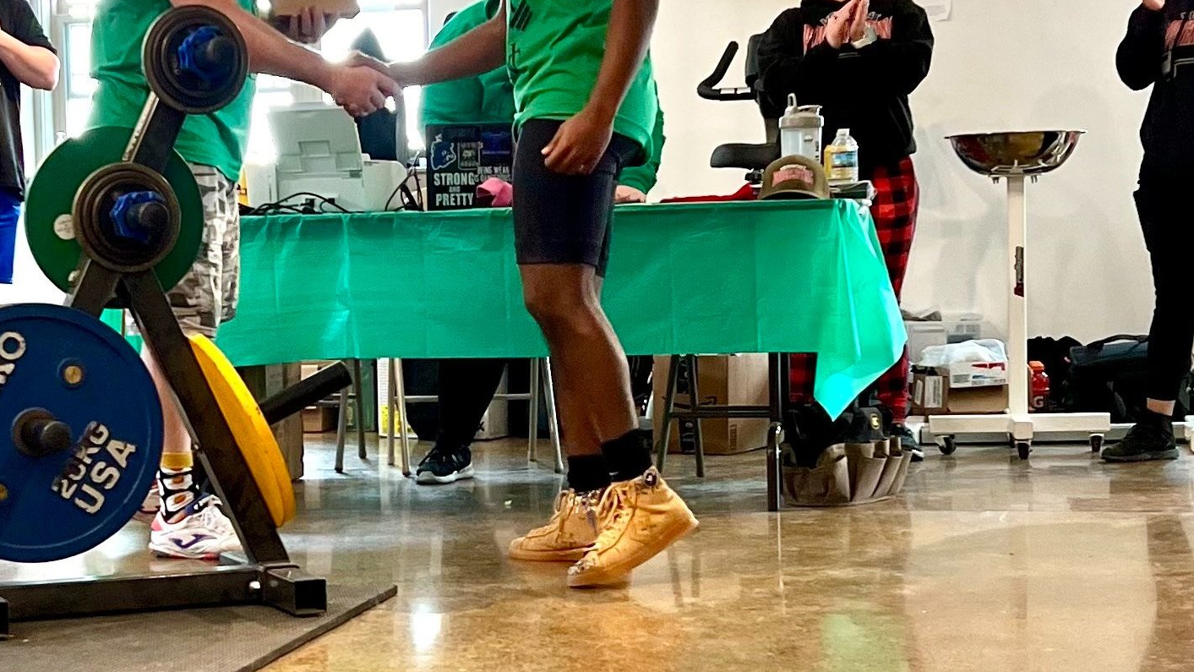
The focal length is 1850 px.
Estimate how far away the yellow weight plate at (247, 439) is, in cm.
298.6
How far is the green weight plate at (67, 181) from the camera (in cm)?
287.7
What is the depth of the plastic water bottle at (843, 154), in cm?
436.3
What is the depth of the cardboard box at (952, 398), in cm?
605.5
